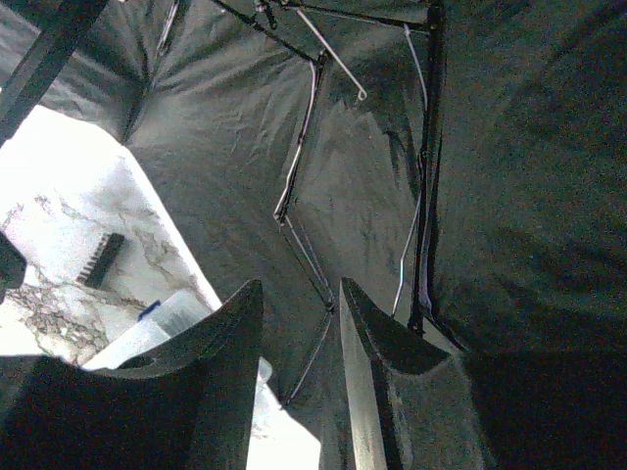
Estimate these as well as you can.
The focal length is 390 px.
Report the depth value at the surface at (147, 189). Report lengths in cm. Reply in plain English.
53.6 centimeters.

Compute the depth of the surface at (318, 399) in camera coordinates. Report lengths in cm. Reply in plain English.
It's about 43.4 centimeters away.

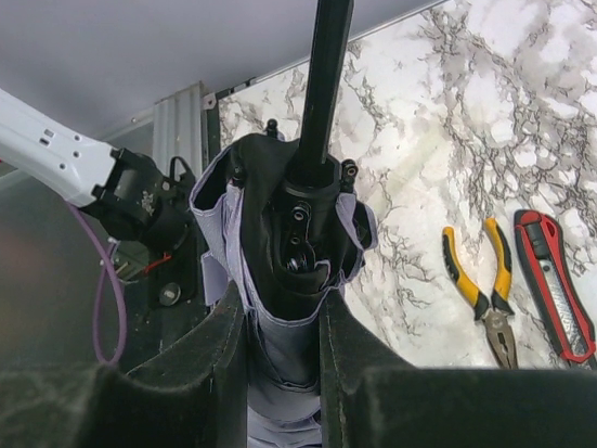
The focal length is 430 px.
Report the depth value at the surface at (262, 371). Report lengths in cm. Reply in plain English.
11.8 centimeters.

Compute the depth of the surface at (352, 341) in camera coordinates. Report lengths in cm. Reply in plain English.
It's about 9.0 centimeters away.

